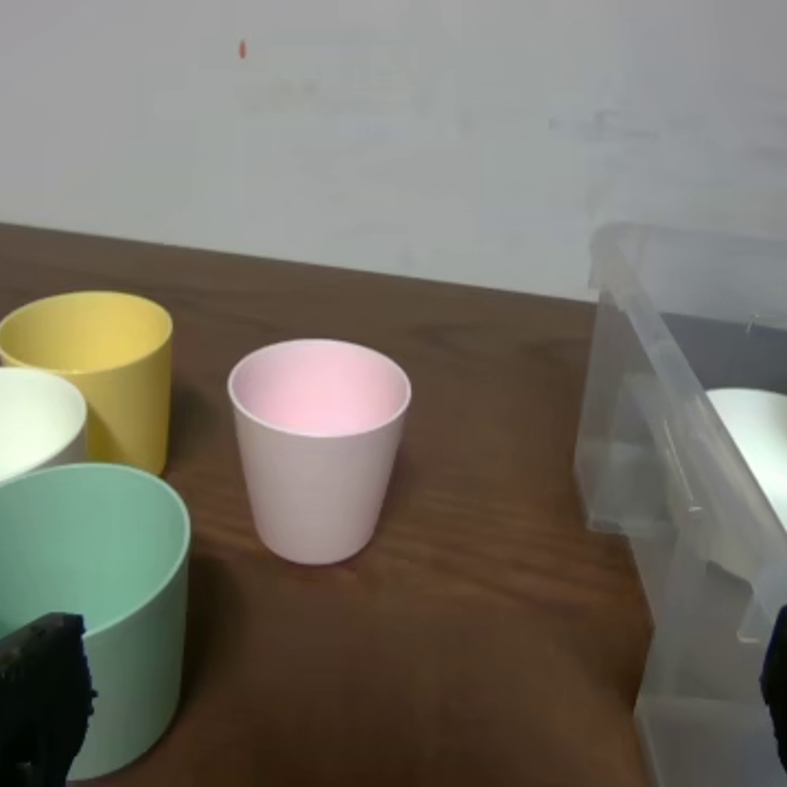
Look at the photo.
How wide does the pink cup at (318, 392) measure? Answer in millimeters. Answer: ~67mm
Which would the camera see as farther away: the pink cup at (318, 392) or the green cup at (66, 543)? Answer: the pink cup
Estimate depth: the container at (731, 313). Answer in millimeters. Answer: ~376mm
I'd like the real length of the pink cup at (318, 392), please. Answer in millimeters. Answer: ~101mm
